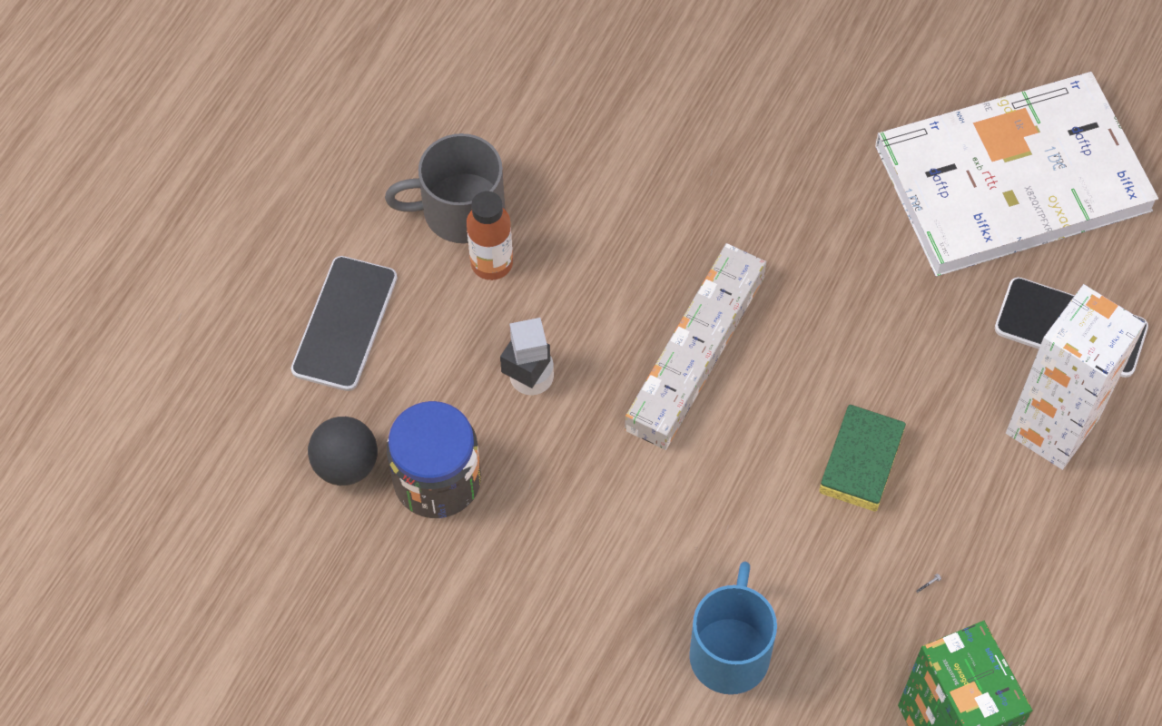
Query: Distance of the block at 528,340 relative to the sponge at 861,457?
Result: About 1.1 ft
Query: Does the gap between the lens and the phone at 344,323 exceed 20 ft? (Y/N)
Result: N
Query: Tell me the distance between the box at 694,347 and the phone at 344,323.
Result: About 1.2 ft
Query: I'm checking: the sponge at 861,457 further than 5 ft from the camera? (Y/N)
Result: Y
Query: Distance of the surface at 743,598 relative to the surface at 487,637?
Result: About 0.8 ft
